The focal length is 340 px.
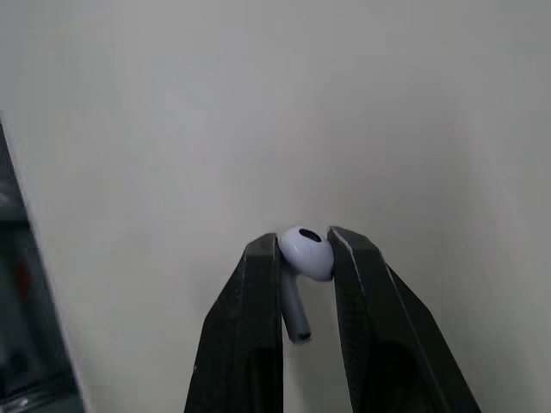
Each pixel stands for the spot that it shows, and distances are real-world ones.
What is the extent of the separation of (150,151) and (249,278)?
0.232ft

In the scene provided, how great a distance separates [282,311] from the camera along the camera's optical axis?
0.271ft

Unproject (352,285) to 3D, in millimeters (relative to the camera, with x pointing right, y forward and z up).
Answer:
(17, 75, -17)

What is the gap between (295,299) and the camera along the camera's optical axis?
0.08 meters

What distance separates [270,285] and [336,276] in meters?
0.03

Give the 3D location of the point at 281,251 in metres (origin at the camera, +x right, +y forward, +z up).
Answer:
(0.001, 0.089, -0.011)

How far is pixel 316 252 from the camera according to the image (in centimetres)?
8.8

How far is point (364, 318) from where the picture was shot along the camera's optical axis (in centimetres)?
6.5

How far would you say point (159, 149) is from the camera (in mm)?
119

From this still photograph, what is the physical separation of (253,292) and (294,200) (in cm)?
5.0

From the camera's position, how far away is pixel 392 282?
0.07 meters

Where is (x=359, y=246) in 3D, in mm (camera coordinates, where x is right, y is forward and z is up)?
(20, 82, -9)

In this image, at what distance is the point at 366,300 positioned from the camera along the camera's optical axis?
2.62 inches

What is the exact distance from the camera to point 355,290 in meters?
0.07

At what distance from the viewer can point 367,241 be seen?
0.286 ft
